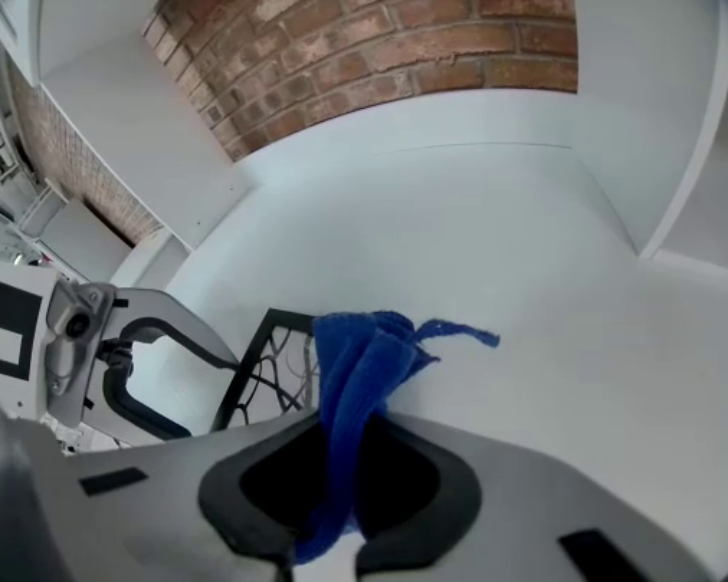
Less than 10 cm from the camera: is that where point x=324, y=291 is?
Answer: no
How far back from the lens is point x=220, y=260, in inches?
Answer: Point x=220, y=260 sits about 12.9 in away.
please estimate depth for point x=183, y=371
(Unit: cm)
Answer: 20.4 cm.
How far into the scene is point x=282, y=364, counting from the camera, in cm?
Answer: About 15.9 cm from the camera.
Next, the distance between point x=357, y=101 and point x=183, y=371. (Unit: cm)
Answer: Best guess: 52.7 cm.
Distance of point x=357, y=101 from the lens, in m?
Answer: I'd say 0.349 m.
